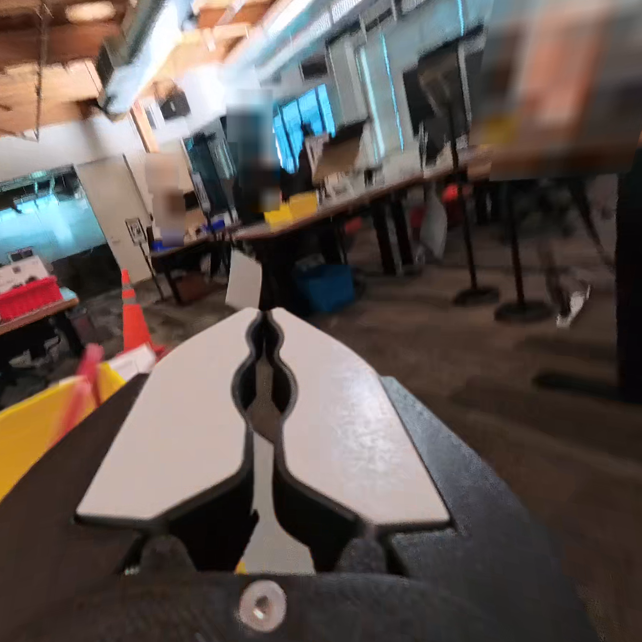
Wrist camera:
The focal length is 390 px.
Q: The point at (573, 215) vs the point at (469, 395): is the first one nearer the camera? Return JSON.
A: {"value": false}
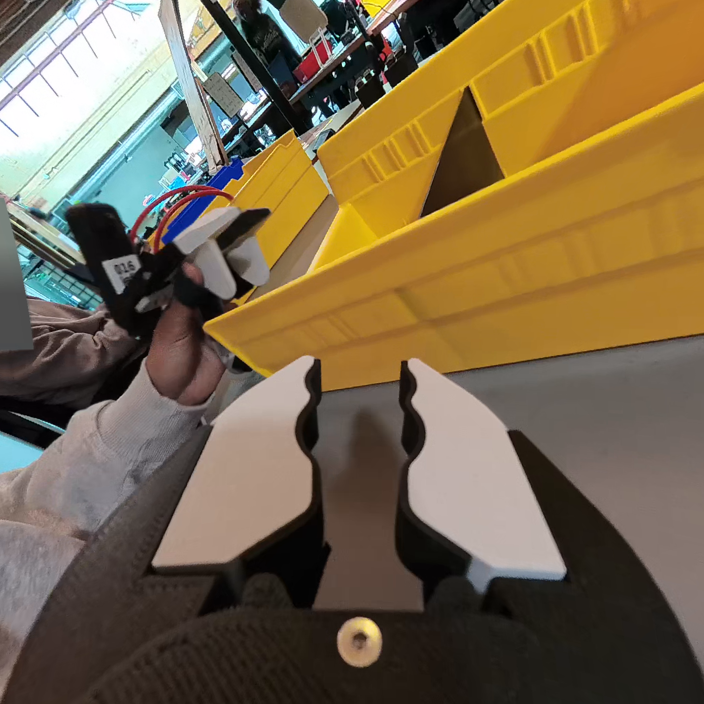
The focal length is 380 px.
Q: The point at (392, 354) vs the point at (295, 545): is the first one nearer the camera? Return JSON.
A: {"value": false}
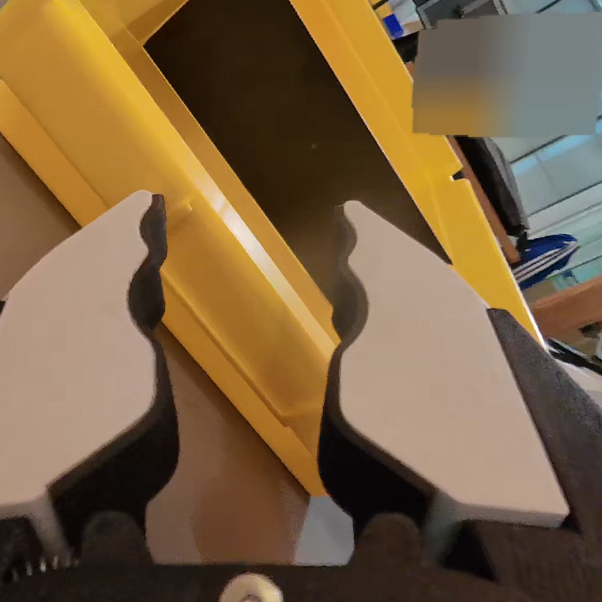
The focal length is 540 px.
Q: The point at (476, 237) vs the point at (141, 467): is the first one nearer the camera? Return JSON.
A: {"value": false}
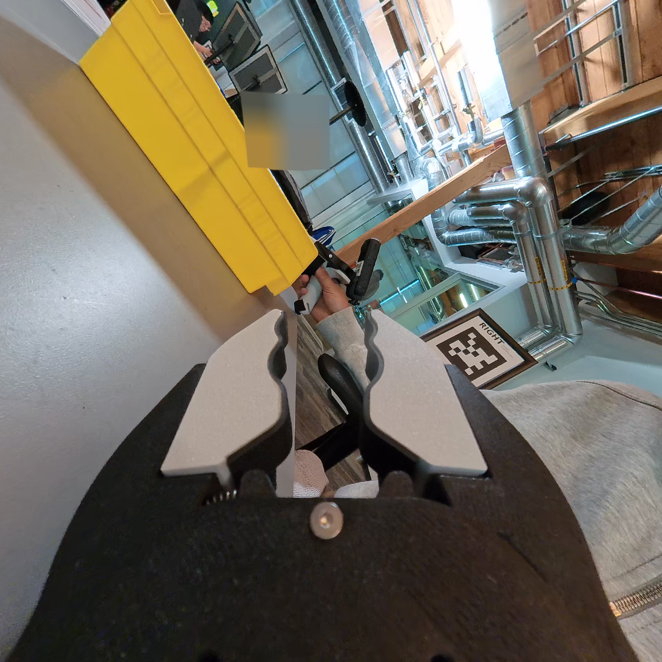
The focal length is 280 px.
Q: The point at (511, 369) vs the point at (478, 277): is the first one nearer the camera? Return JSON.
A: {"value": true}
